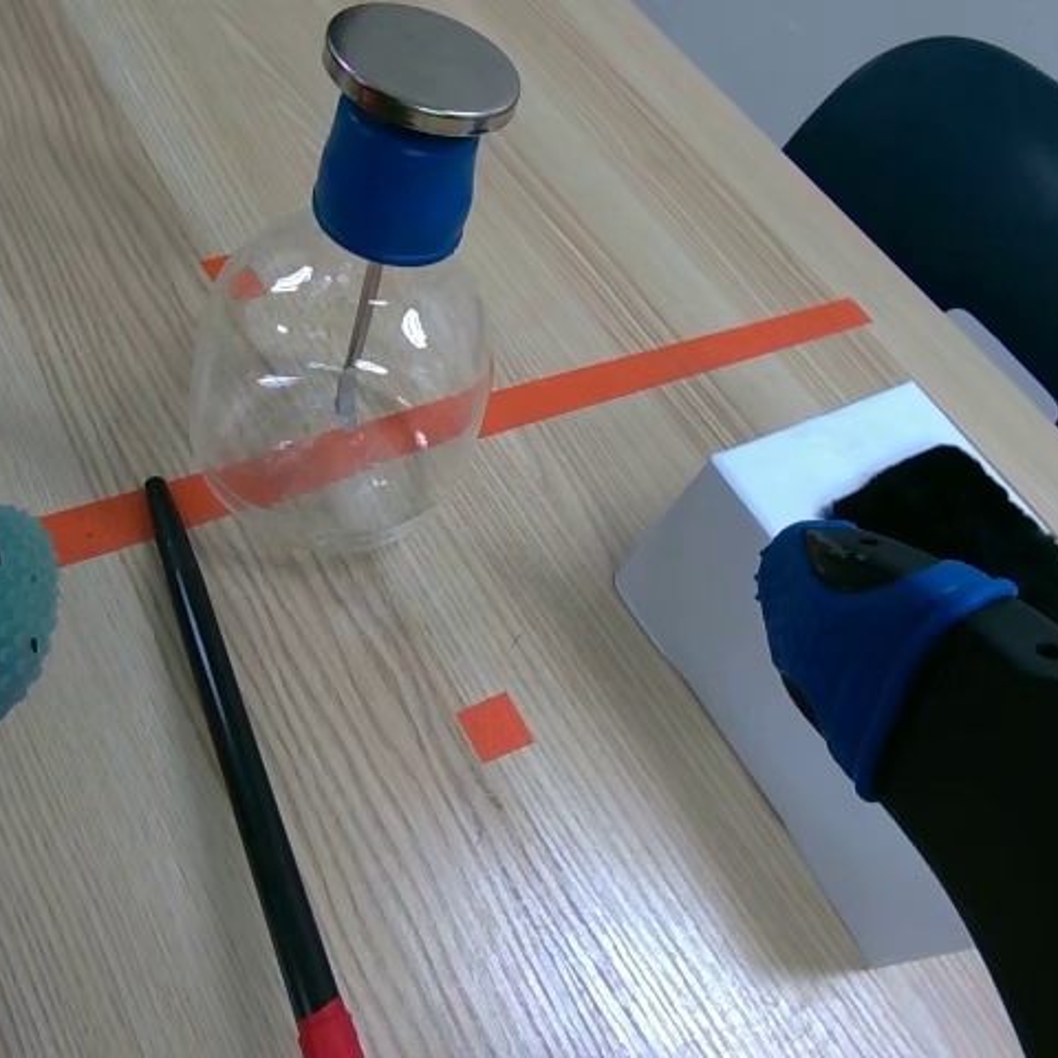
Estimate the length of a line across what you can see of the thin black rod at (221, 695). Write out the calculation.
Actual size ≈ 16.7 cm
Edge pixels: (155, 480), (318, 1009)
Apparent size = √((318 - 155)² + (1009 - 480)²) = 554 px
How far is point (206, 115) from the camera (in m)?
0.402
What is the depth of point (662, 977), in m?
0.251
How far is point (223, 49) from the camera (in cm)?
43.4
